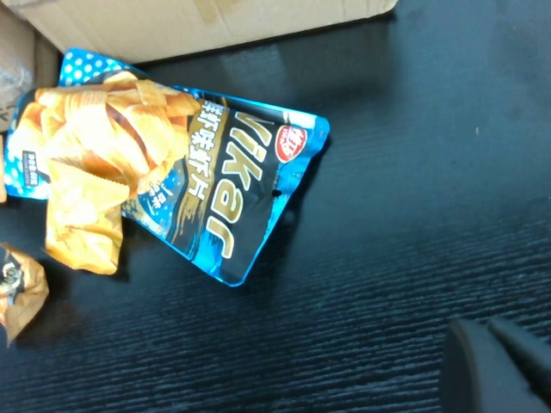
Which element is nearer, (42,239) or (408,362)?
(408,362)

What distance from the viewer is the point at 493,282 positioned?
357 millimetres

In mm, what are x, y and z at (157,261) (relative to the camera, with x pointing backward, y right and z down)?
(-408, -90, 34)

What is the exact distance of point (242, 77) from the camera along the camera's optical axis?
44.6cm

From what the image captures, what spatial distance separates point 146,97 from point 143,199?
77mm

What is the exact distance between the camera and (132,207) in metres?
0.400

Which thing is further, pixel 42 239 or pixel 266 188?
pixel 42 239

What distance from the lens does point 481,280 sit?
1.178 ft

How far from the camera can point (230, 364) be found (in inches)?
14.75

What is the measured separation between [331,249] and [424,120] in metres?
0.123

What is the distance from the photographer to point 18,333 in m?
0.409

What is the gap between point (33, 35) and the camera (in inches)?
17.42

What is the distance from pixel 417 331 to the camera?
14.07 inches

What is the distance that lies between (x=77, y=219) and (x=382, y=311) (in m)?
0.230

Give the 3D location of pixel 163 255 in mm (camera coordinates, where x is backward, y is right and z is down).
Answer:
(-409, -87, 29)

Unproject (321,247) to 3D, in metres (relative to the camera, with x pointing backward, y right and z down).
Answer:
(-0.386, 0.035, 0.022)

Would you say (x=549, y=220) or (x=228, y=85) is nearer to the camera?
(x=549, y=220)

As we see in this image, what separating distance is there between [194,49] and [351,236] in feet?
0.713

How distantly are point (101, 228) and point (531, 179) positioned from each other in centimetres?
31.6

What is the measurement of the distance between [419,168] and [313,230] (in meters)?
0.091

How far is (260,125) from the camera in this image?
39.6 centimetres
